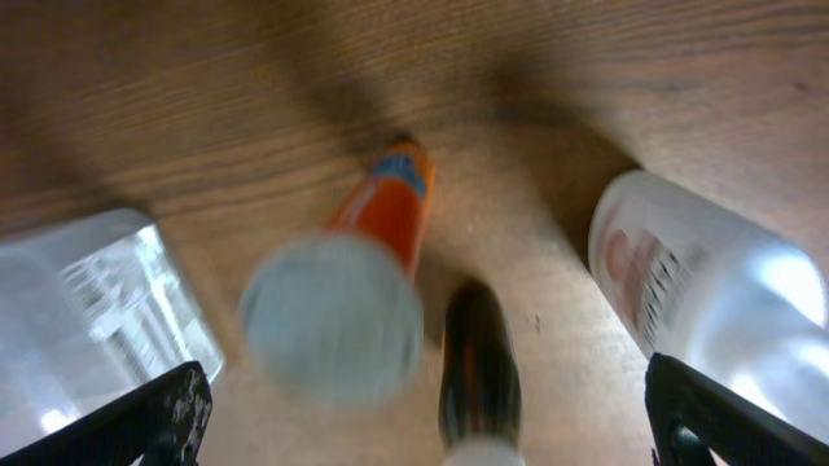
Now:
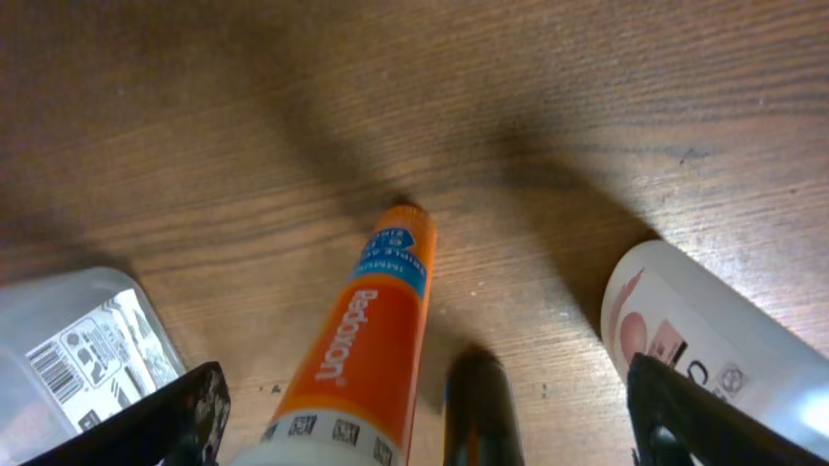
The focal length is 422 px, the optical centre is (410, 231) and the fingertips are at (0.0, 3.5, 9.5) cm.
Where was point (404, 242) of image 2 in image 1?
[406, 163]
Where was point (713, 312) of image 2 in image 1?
[683, 213]
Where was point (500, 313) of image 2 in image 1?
[495, 247]
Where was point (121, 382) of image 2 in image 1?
[143, 309]
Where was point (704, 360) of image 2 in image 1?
[674, 251]
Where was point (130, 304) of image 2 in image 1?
[150, 241]
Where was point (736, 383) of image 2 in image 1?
[699, 260]
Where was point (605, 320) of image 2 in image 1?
[592, 249]
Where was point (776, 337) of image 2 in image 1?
[735, 222]
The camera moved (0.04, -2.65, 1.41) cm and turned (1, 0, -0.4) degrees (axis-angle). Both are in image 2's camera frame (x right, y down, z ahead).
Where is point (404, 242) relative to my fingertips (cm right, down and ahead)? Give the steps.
Same point in image 1: (406, 163)
Lens distortion: small
With the camera's turn undone = (406, 163) rotated by (-1, 0, 0.4) degrees = (406, 171)
Disparity in y = 171 - 242 = -71 px
Pixels from centre = 171 - 231 = -60 px
Depth = (focal length * move down - pixels from centre * move ahead) / disparity = (422 * (-2.65) - (-60) * 1.41) / (-71) = (-1118.3 - (-84.6)) / (-71) = -1033.7 / (-71) = 14.6 cm
Right of the camera = (x - centre x) * depth / focal length = (404 - 410) * 14.6 / 422 = -0.2 cm
Down from the camera = (y - centre y) * depth / focal length = (242 - 231) * 14.6 / 422 = 0.4 cm
From the fingertips = (right, down, depth) - fingertips = (-0.2, 0.4, 14.6) - (0.0, 3.5, 9.5) = (-0.2, -3.1, 5.1) cm
Between the fingers? no
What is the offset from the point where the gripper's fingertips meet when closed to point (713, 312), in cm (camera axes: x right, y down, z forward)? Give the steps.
Same point in image 1: (683, 213)
Lens distortion: small
With the camera's turn undone = (683, 213) rotated by (-1, 0, 0.4) degrees = (683, 222)
Disparity in y = 222 - 312 = -90 px
Pixels from centre = 222 - 231 = -9 px
Depth = (focal length * move down - pixels from centre * move ahead) / disparity = (422 * (-2.65) - (-9) * 1.41) / (-90) = (-1118.3 - (-12.69)) / (-90) = -1105.61 / (-90) = 12.3 cm
Right of the camera = (x - centre x) * depth / focal length = (713 - 410) * 12.3 / 422 = 8.8 cm
Down from the camera = (y - centre y) * depth / focal length = (312 - 231) * 12.3 / 422 = 2.4 cm
From the fingertips = (right, down, depth) - fingertips = (8.8, 2.4, 12.3) - (0.0, 3.5, 9.5) = (8.8, -1.1, 2.8) cm
Between the fingers? no
